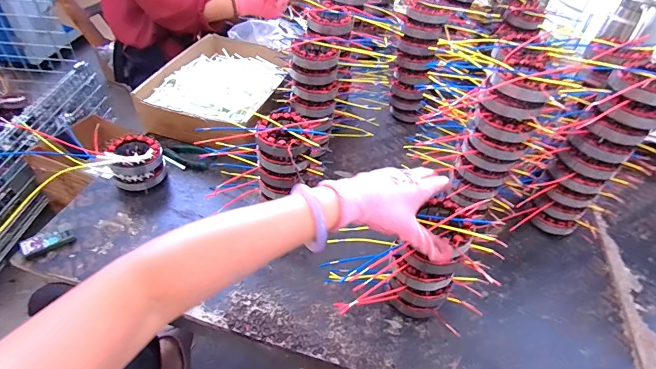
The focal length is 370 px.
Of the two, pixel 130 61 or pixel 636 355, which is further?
pixel 130 61

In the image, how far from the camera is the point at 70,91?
49.47 inches

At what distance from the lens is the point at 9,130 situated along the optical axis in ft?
3.530

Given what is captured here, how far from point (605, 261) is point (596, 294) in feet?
0.254

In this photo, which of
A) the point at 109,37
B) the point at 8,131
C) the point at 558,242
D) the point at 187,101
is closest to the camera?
the point at 558,242

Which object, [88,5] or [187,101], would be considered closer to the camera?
[187,101]

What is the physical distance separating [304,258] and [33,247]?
404mm

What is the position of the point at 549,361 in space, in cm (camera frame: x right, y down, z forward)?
(30.3, 24.2, 50.6)

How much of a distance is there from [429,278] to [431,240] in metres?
0.104

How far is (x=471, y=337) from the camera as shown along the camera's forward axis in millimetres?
523

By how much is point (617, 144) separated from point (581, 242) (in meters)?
0.198

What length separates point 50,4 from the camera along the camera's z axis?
4.029 ft

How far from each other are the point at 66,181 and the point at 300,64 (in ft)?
2.829

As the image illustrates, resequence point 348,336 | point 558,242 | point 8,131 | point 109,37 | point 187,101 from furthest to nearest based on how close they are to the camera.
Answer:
point 109,37
point 8,131
point 187,101
point 558,242
point 348,336

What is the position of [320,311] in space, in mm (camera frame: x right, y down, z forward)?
(-11, 183, 534)

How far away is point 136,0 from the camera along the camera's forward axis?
975 mm

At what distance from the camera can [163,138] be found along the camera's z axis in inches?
30.35

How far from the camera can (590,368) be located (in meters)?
0.502

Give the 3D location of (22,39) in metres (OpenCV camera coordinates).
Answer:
(-1.101, -0.525, 1.334)

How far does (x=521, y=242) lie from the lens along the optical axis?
2.139 feet

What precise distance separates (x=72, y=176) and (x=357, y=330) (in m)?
0.988

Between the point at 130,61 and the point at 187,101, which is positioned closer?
the point at 187,101

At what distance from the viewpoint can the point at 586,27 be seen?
36.89 inches
